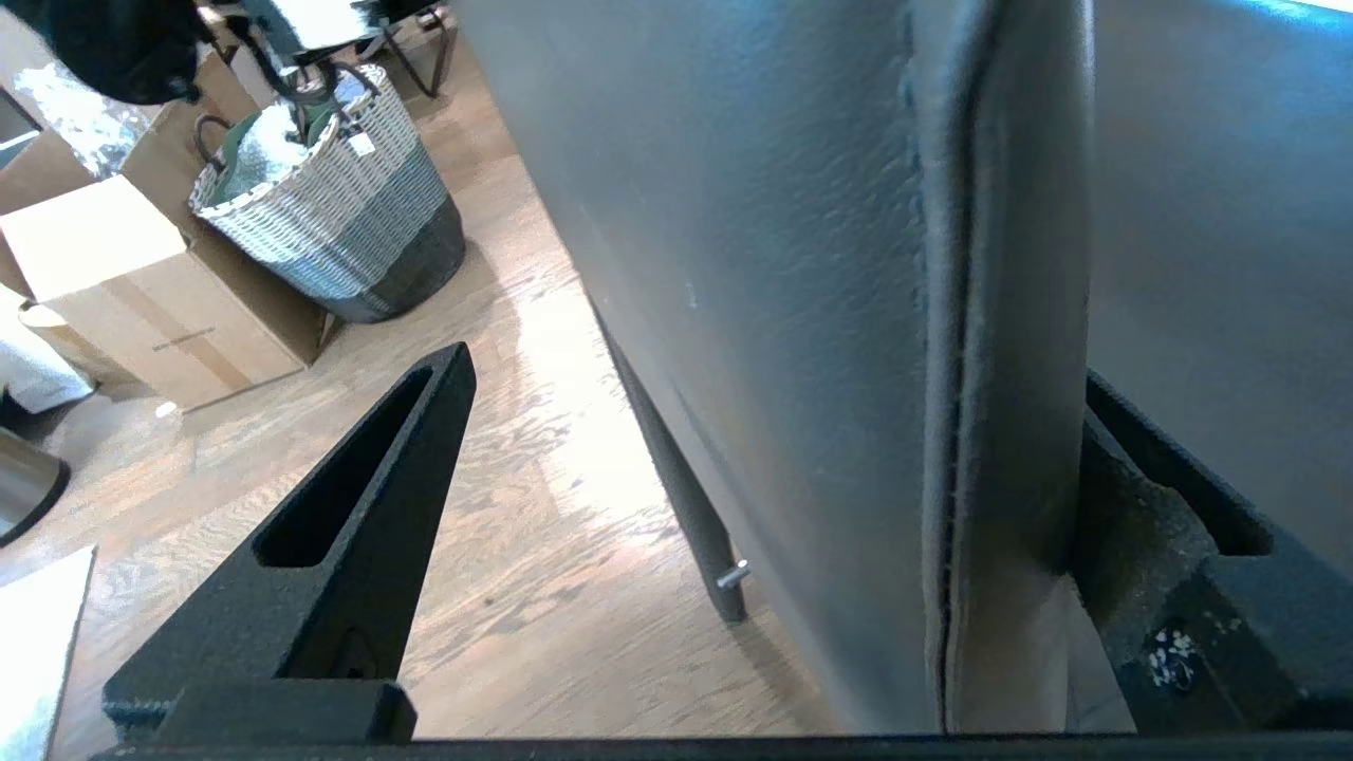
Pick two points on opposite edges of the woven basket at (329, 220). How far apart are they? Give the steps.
Physical size ~ 37.7 cm
Endpoints: (262, 262), (431, 159)
Size in pixels = sqrt((431 - 262)**2 + (262 - 159)**2) = 198 px
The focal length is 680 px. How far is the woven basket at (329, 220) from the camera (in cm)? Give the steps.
Distance = focal length * physical size / size in pixels = 680 * 37.7 / 198 = 129.5 cm
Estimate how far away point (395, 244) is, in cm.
134.5
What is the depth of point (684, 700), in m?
0.76
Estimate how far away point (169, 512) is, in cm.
122.2
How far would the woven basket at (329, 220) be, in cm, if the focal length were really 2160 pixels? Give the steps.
Distance = focal length * physical size / size in pixels = 2160 * 37.7 / 198 = 411.3 cm
